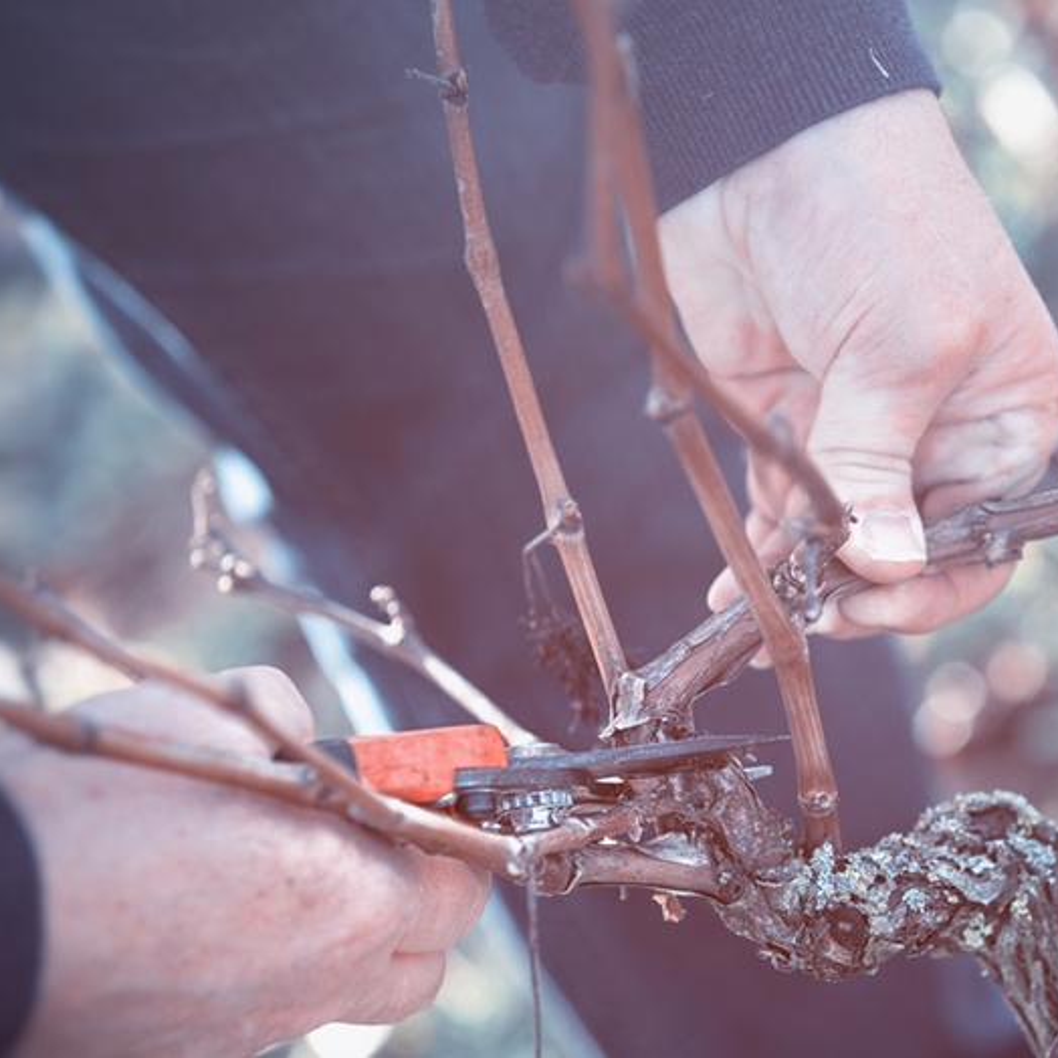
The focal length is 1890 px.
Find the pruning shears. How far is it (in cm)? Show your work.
Location: (519, 772)
Edge pixels: (318, 748), (782, 739)
Span in the image = sqrt((782 - 318)**2 + (748 - 739)**2) = 464 px
Actual span ~ 10.0 cm
Depth = focal length * actual span / span in the image = 1890 * 10.0 / 464 = 40.7 cm
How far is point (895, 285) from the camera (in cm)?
44.6
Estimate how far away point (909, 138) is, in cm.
45.3
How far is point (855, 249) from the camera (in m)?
0.450
